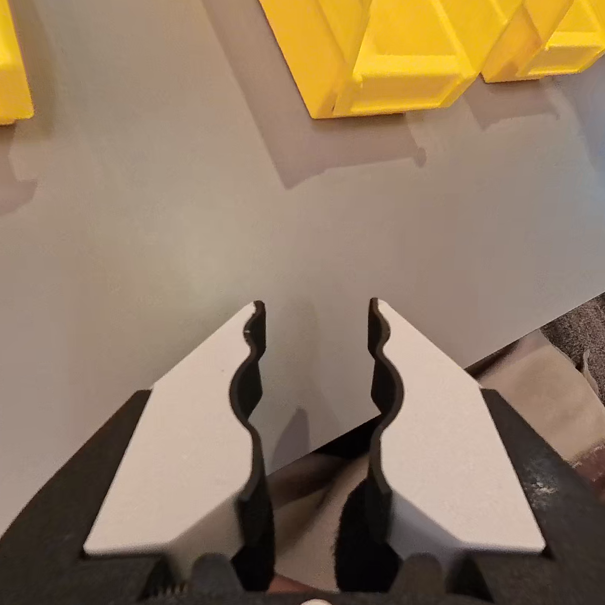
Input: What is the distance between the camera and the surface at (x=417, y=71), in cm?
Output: 23.6 centimetres
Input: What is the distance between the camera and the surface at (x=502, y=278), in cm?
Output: 28.0 centimetres
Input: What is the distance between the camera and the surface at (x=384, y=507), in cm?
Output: 6.8 centimetres
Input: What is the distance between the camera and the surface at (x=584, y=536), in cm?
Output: 5.8 centimetres
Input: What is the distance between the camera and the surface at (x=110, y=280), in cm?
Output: 18.9 centimetres
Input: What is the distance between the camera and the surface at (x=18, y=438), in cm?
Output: 15.5 centimetres
